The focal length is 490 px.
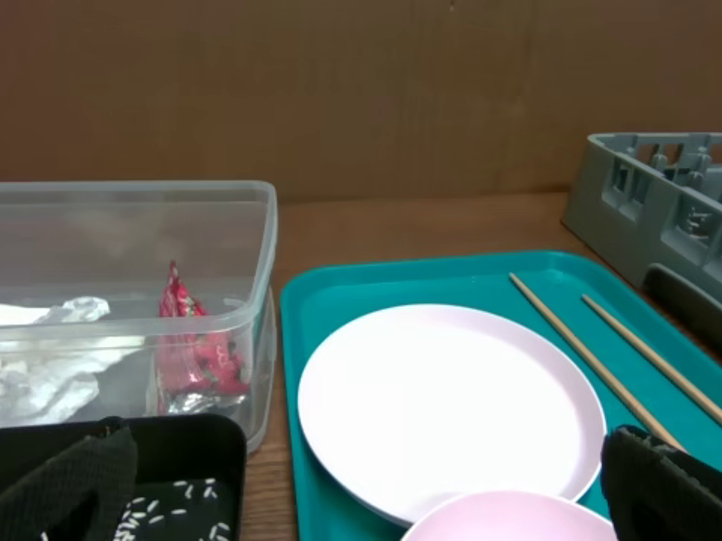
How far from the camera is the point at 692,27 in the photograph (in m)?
0.573

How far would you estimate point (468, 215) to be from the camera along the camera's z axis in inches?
23.00

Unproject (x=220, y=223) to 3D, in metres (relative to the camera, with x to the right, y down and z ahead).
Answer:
(-0.108, -0.037, 0.380)

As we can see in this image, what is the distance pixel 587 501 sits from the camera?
26.4 cm

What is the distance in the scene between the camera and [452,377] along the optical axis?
13.22 inches

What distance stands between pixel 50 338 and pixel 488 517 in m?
0.214

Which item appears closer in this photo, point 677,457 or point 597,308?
point 677,457

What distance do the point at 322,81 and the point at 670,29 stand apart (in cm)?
41.9

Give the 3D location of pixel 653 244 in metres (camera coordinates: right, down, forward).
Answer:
(0.264, -0.024, 0.432)

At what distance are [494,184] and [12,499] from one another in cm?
62.9

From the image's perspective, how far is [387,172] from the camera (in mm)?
605

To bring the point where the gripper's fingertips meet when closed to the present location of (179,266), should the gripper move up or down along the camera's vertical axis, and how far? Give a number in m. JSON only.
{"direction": "up", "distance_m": 0.037}

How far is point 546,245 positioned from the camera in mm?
524

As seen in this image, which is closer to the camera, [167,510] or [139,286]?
[167,510]

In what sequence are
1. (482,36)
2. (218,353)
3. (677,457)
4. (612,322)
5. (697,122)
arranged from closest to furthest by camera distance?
(677,457)
(218,353)
(612,322)
(482,36)
(697,122)

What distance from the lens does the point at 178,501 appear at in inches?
10.02

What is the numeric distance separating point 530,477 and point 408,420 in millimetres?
77

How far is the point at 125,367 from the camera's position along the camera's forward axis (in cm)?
23.6

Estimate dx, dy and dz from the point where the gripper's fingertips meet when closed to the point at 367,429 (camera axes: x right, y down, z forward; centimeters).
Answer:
(0.3, 6.2, 20.1)

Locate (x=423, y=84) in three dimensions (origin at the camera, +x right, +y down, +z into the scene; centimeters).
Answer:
(7.2, -21.3, 55.9)

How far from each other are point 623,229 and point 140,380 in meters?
0.438

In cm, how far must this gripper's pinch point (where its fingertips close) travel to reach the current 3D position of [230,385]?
16.9

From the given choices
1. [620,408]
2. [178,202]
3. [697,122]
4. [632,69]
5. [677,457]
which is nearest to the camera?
[677,457]

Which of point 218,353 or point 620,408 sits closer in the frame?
point 218,353

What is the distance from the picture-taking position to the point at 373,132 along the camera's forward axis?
1.895ft

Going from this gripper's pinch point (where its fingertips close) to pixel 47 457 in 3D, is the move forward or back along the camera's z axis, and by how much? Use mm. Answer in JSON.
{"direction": "back", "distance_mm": 21}

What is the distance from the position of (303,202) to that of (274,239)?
1.034ft
